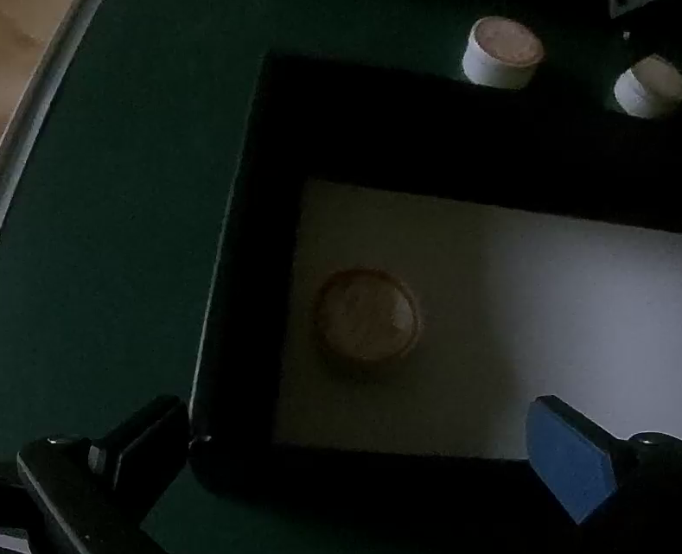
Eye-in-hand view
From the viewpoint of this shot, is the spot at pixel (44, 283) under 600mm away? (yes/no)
Yes.
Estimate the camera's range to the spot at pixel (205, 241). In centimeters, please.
26.7cm.
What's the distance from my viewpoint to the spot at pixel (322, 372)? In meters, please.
0.242m.
